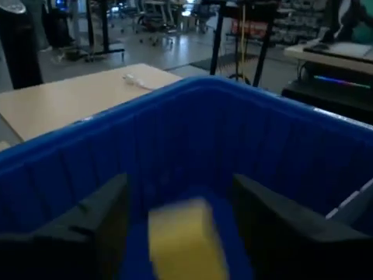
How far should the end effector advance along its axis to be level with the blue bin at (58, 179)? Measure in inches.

5.5

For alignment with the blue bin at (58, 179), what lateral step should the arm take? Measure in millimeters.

left 111

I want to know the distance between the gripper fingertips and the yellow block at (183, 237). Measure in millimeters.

26

